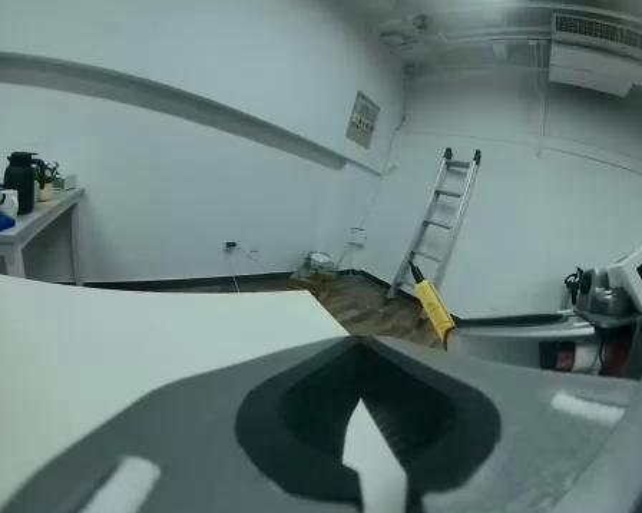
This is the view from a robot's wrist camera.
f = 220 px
1. Out of pixel (338, 99) and the ladder @ (442, 219), which is closer in?
pixel (338, 99)
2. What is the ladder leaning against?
The ladder is leaning against the white wall.
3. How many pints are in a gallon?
There are eight pints in a gallon.
4. Does pixel (420, 227) or pixel (215, 331) sit farther from the camera?
pixel (420, 227)
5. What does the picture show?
A wide-angle view of a white-walled room with a white tabletop in front, a gripper at the bottom, and various items around the edges of the room.
6. What distance is pixel (247, 75) from the camera at in metres? Just the number.
1.26
